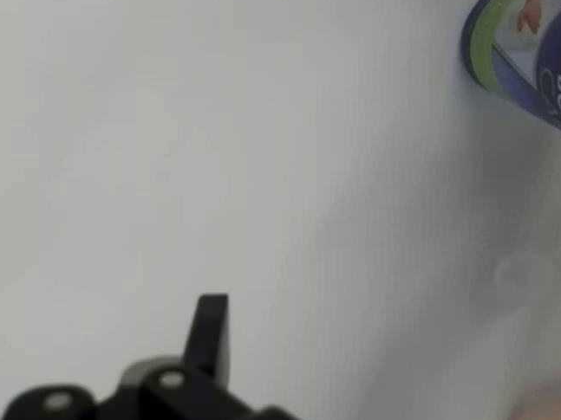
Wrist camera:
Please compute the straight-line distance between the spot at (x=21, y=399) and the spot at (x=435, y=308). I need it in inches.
10.6 in
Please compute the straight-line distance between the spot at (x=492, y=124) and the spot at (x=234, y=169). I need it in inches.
4.9 in
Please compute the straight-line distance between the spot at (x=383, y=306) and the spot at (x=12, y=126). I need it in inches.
8.0 in
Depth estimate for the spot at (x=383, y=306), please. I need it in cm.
33.9 cm
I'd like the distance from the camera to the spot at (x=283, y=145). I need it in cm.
30.1 cm
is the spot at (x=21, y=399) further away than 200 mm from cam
no
